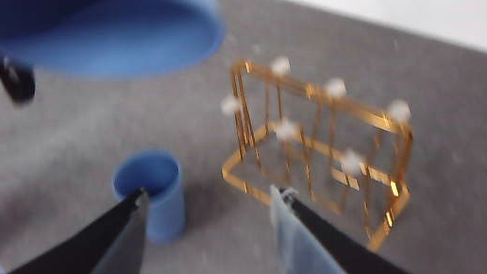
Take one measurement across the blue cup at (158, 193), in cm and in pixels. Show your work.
Physical span ≈ 11.3 cm
Endpoints: (130, 158), (184, 226)
Span in the image = √((184 − 130)² + (226 − 158)²) = 87 px
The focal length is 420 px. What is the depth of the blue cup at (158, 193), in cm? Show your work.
Depth = focal length × physical span / span in the image = 420 × 11.3 / 87 = 54.6 cm
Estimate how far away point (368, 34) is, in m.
0.821
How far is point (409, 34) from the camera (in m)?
0.806
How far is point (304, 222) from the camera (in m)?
0.108
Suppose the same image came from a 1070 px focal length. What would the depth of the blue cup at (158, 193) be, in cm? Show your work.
Depth = focal length × physical span / span in the image = 1070 × 11.3 / 87 = 139.0 cm
